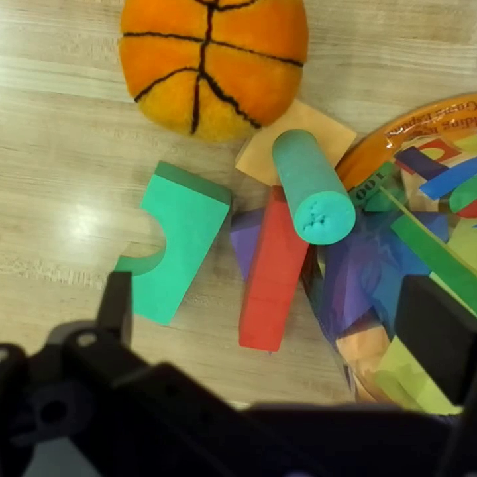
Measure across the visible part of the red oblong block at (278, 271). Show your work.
Actual size ≈ 4.2 cm
Opposite edges: (251, 264), (299, 277)
Size in the image = √((299 - 251)² + (277 - 264)²) = 50 px
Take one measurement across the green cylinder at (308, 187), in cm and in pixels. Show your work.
Actual size ≈ 3.6 cm
Opposite edges: (285, 195), (338, 178)
Size in the image = √((338 - 285)² + (195 - 178)²) = 56 px
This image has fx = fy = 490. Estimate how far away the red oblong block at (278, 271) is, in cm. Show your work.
Distance = focal length × actual size / size in the image = 490 × 4.2 / 50 = 41.2 cm
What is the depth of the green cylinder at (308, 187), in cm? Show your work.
Distance = focal length × actual size / size in the image = 490 × 3.6 / 56 = 31.5 cm
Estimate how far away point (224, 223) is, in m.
0.479
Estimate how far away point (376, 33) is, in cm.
38.5
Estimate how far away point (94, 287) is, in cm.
53.8
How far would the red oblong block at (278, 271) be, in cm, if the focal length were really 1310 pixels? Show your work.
Distance = focal length × actual size / size in the image = 1310 × 4.2 / 50 = 110.0 cm
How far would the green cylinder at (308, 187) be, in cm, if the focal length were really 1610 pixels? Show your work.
Distance = focal length × actual size / size in the image = 1610 × 3.6 / 56 = 103.5 cm
